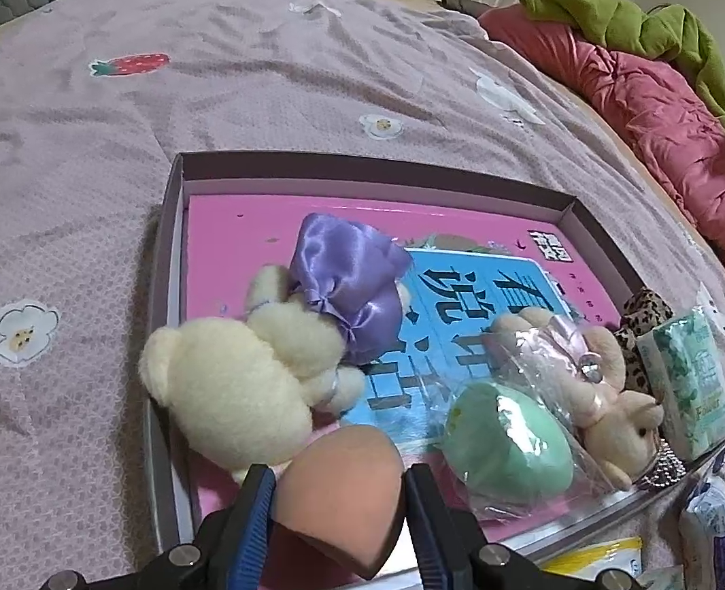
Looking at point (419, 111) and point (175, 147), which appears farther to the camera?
point (419, 111)

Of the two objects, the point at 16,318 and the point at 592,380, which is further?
the point at 592,380

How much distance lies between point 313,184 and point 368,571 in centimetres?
21.0

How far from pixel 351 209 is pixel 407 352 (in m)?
0.10

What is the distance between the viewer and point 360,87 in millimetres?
351

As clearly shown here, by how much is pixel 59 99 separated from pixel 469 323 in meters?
0.35

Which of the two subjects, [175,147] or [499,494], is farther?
[175,147]

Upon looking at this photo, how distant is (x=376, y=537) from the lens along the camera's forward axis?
0.09m

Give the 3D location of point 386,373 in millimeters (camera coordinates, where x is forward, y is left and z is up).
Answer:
(178, -10, -34)

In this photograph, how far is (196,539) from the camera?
7.2 cm

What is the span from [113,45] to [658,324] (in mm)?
530

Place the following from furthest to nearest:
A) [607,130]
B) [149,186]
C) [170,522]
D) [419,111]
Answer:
1. [607,130]
2. [419,111]
3. [149,186]
4. [170,522]

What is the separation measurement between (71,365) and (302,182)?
0.530 ft

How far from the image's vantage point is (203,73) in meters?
0.31

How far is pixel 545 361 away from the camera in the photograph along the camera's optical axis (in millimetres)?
171

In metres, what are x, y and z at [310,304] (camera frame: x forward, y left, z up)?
(0.135, 0.017, -0.003)

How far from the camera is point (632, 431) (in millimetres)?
148

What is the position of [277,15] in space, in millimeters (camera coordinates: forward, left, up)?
(461, 105, 382)

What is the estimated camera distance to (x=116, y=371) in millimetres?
143

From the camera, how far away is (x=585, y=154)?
19.04 inches

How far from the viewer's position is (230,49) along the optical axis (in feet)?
1.16

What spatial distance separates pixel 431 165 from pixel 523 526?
0.22 meters

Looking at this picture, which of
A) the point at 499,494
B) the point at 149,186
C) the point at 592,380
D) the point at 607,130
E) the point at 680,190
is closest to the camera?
the point at 499,494
